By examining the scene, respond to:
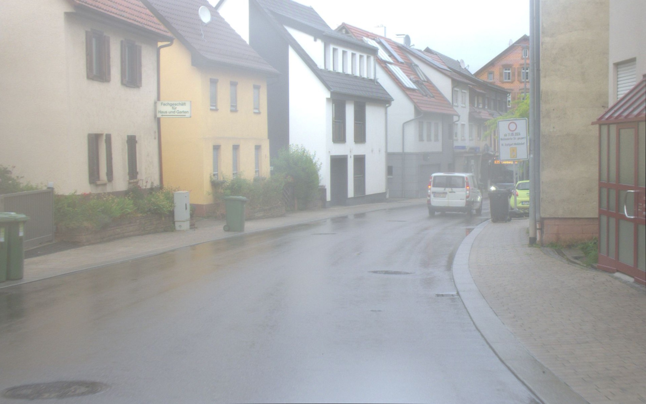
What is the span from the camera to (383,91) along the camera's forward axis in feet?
211

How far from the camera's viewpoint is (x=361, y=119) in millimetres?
60234

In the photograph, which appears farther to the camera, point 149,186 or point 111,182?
point 149,186

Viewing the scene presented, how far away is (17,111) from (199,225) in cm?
757

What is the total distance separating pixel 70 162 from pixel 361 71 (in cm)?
3615

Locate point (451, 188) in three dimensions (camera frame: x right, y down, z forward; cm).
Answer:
(545, -40, 4804)

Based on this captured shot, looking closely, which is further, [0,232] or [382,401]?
[0,232]

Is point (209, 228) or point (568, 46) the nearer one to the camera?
point (568, 46)

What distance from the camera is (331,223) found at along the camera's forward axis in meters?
56.4

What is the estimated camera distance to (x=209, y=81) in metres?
41.1

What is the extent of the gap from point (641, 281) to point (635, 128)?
215cm

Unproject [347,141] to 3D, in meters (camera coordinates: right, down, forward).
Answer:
(1.31, -2.83, 57.83)

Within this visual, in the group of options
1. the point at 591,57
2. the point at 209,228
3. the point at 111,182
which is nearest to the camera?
the point at 591,57

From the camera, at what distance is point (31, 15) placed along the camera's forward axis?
1110 inches

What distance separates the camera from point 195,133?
1629 inches

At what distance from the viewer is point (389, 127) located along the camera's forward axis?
65.8 metres

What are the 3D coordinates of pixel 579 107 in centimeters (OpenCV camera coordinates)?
(583, -202, 2595)

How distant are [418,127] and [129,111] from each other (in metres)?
44.1

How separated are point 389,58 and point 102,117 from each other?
47084 millimetres

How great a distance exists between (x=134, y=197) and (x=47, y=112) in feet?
11.5

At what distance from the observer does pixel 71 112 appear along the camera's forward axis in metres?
28.2

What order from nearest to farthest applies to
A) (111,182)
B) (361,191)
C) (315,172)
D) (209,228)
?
(111,182) → (209,228) → (315,172) → (361,191)

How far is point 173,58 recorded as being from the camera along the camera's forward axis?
41.3m
